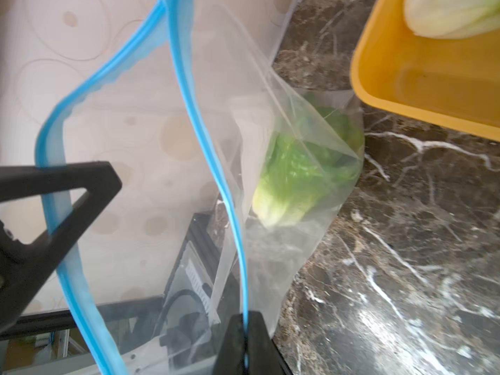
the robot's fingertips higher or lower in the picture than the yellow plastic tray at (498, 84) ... Lower.
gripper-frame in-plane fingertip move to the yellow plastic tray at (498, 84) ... 23 cm to the right and 7 cm up.
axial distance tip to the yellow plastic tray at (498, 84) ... 18 cm.
